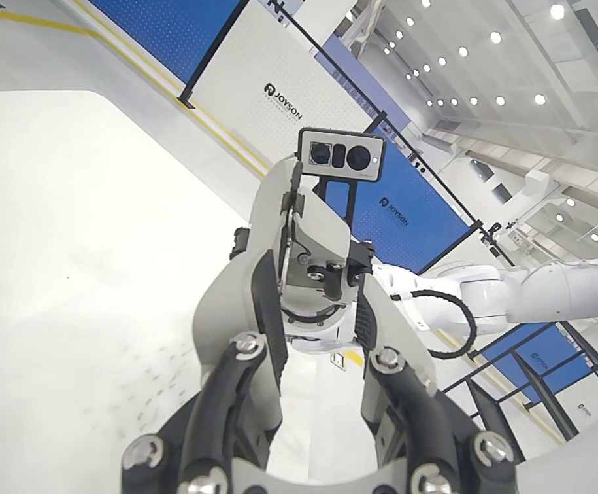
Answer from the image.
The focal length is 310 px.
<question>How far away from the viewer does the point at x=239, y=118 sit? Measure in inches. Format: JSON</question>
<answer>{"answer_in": 110.6}</answer>
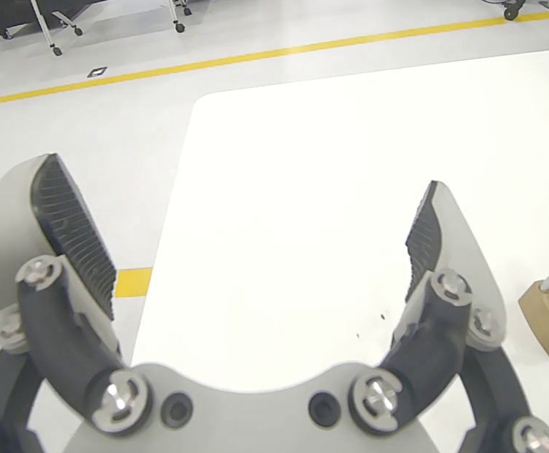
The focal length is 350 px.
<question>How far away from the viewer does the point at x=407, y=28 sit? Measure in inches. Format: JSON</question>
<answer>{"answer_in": 75.8}</answer>
